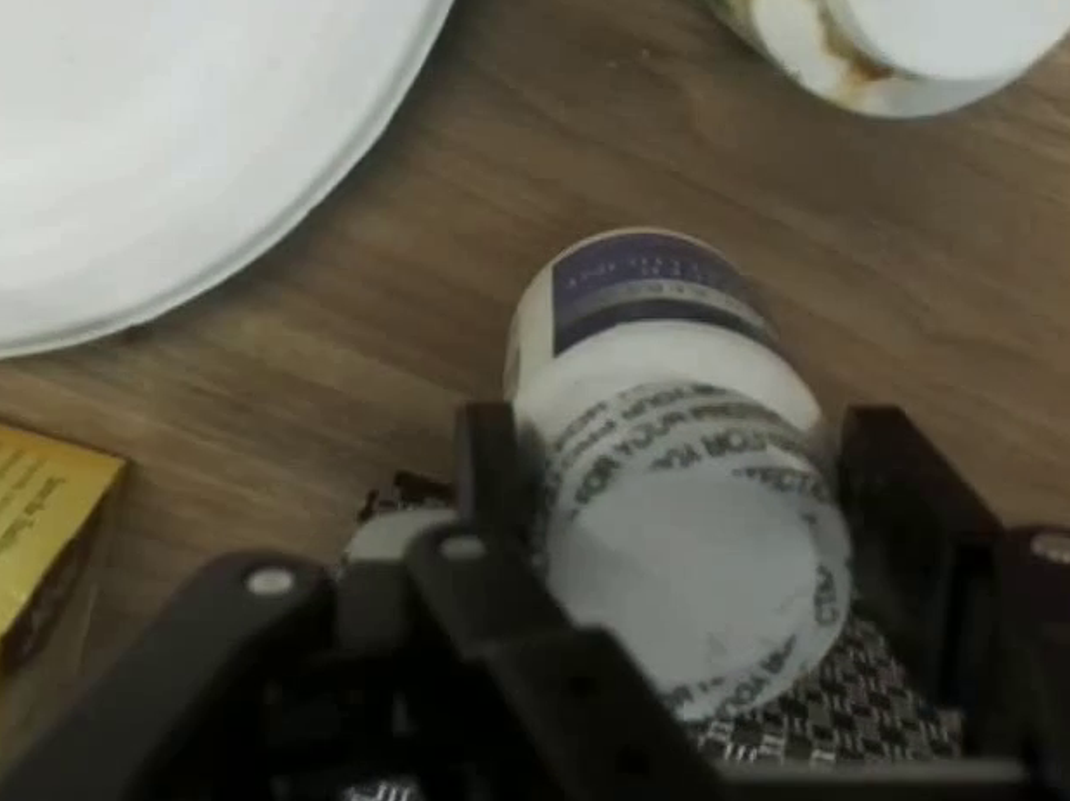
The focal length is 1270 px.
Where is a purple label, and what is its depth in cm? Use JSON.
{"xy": [636, 274], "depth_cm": 19.3}
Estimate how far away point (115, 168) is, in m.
0.239
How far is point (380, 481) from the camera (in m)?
0.262
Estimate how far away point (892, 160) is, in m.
0.233
